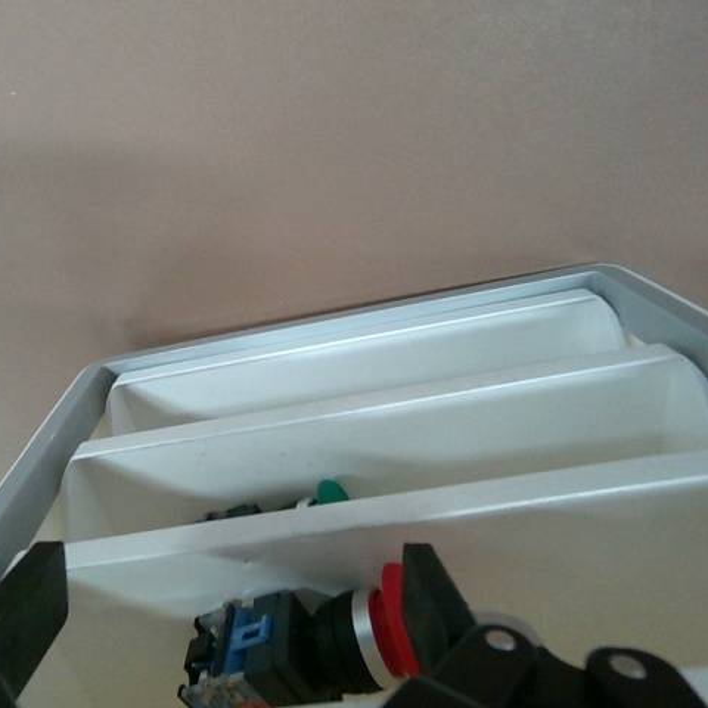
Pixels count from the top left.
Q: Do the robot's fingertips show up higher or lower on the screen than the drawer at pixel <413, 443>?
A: Lower.
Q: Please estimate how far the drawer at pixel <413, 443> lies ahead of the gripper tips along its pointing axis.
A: 0.075 m.
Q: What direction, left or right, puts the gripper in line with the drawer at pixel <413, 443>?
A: Right.
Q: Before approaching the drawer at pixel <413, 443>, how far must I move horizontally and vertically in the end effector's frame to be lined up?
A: Right by 0.070 m and up by 0.021 m.
